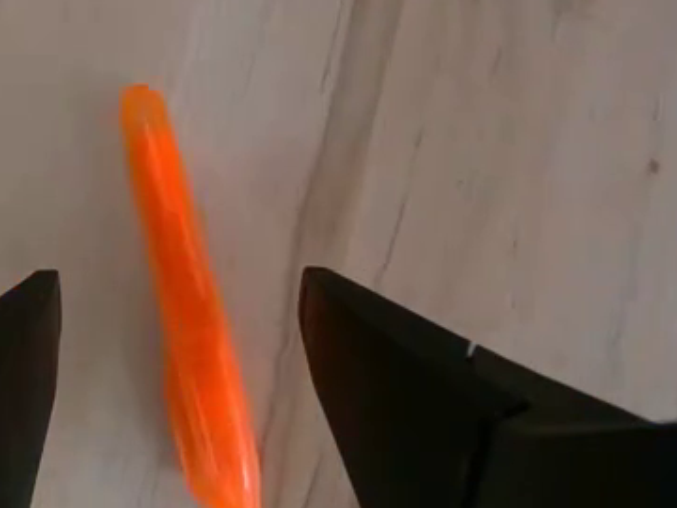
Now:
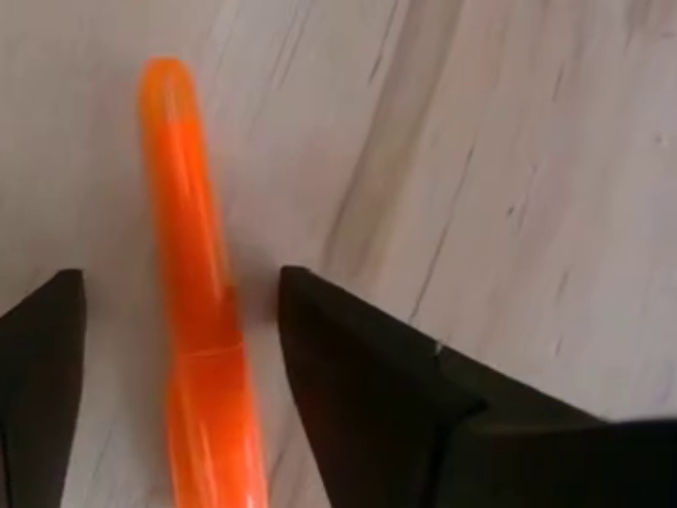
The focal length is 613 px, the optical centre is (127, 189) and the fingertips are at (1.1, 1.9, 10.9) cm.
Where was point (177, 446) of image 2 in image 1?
[178, 417]
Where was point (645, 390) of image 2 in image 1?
[598, 339]
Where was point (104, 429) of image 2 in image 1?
[115, 402]
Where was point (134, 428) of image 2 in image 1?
[141, 401]
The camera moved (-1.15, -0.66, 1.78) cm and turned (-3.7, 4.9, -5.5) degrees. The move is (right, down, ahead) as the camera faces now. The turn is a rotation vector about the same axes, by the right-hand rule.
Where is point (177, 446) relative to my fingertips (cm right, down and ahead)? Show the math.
In image 1: (178, 417)
Lens distortion: small
With the camera's turn undone = (178, 417) rotated by (3.7, -4.9, 5.5) degrees = (105, 374)
Disparity in x = 105 − 177 = -72 px
Pixels from centre = 105 − 127 = -22 px
Depth = (focal length × move right − pixels from centre × move ahead) / disparity = (613 × (-1.15) − (-22) × 1.78) / (-72) = (-704.95 − (-39.16)) / (-72) = -665.79 / (-72) = 9.2 cm
Right of the camera = (x − centre x) × depth / focal length = (177 − 127) × 9.2 / 613 = 0.8 cm
Down from the camera = (y − centre y) × depth / focal length = (446 − 189) × 9.2 / 613 = 3.9 cm
From the fingertips = (right, down, depth) − fingertips = (0.8, 3.9, 9.2) − (1.1, 1.9, 10.9) = (-0.3, 2.0, -1.7) cm
Between the fingers? maybe
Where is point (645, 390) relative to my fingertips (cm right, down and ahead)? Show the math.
In image 1: (598, 339)
Lens distortion: small
With the camera's turn undone = (598, 339) rotated by (3.7, -4.9, 5.5) degrees = (500, 329)
Disparity in x = 500 − 645 = -145 px
Pixels from centre = 500 − 127 = 373 px
Depth = (focal length × move right − pixels from centre × move ahead) / disparity = (613 × (-1.15) − 373 × 1.78) / (-145) = (-704.95 − 663.94) / (-145) = -1368.89 / (-145) = 9.4 cm
Right of the camera = (x − centre x) × depth / focal length = (645 − 127) × 9.4 / 613 = 7.9 cm
Down from the camera = (y − centre y) × depth / focal length = (390 − 189) × 9.4 / 613 = 3.1 cm
From the fingertips = (right, down, depth) − fingertips = (7.9, 3.1, 9.4) − (1.1, 1.9, 10.9) = (6.8, 1.2, -1.5) cm
Between the fingers? no
